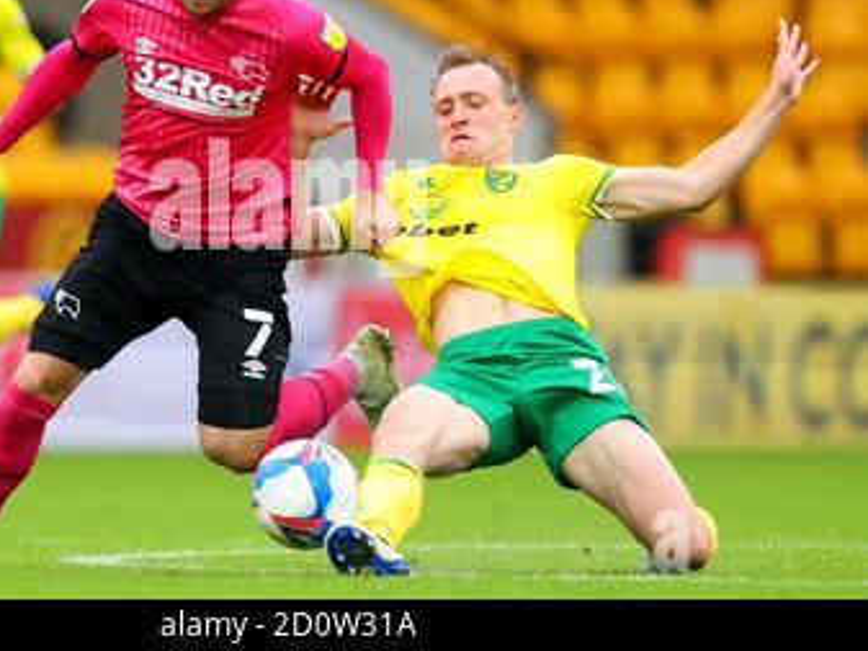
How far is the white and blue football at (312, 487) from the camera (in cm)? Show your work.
Edges: (305, 438), (305, 549)
Physical span ≈ 29.8 cm
Span in pixels = 549 - 438 = 111 px
Focal length ≈ 2800 px
Distance = focal length × physical span / span in pixels = 2800 × 29.8 / 111 = 751.7 cm
